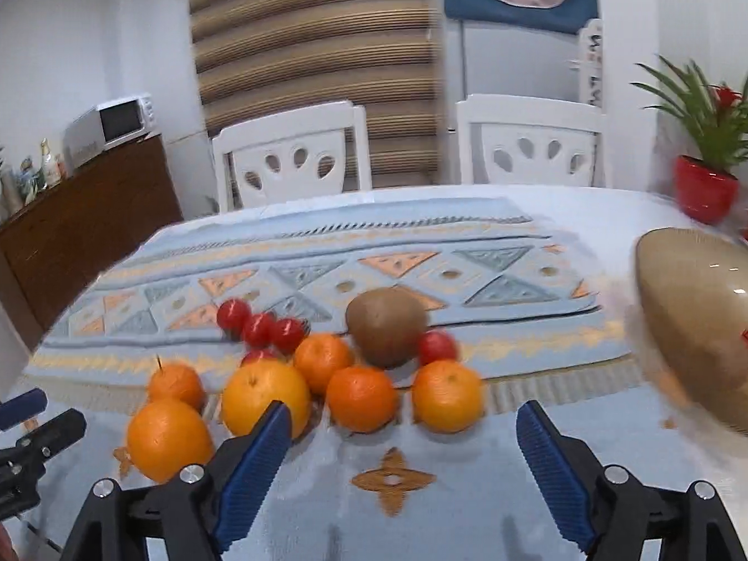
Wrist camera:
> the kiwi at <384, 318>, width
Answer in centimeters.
Something like 5.2 cm.
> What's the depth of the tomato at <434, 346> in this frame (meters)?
It's 0.220 m away.
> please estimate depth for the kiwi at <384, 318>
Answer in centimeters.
About 22.3 cm from the camera.
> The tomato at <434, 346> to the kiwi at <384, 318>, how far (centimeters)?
approx 3.7 cm
